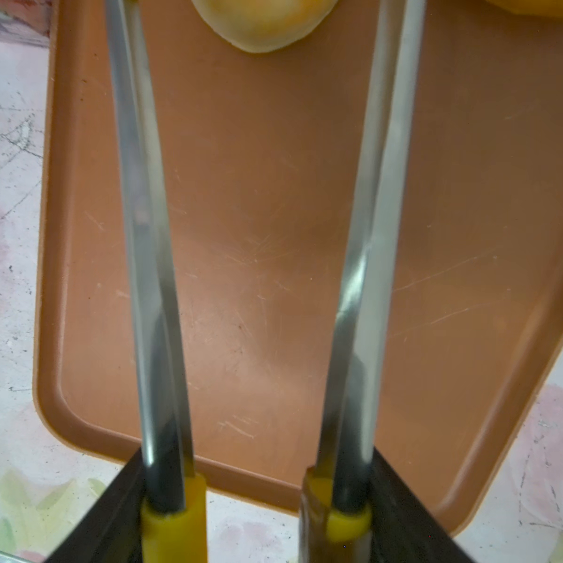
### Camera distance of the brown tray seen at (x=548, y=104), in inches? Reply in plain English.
About 6 inches from the camera.

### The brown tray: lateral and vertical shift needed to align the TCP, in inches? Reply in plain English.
I'd say 5 inches to the right and 3 inches up.

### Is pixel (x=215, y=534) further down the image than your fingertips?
Yes.

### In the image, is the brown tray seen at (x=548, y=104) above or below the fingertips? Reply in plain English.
The brown tray seen at (x=548, y=104) appears above the fingertips in the image.

